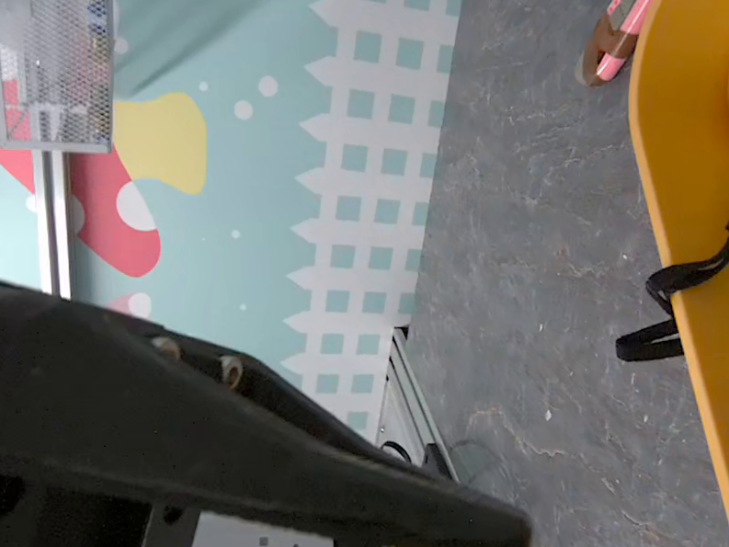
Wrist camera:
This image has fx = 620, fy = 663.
Question: Between the spot at pixel 469,247 and the spot at pixel 444,3, which is nearer the lens?
Answer: the spot at pixel 469,247

Question: 60 inches — is the spot at pixel 433,353 closer than that to the camera?
Answer: yes

Question: Depth ordering question: the spot at pixel 586,315 in front of the spot at pixel 490,41 relative to the camera?
Answer: yes

Question: How far off is the spot at pixel 428,246 from whoever took this picture?
Answer: 28.4 inches

Question: What's the length of the vector from the spot at pixel 444,3 to the spot at pixel 409,98?
Answer: 4.2 inches

Question: how far is it the spot at pixel 433,353 to the spot at pixel 490,41
Answer: 12.4 inches

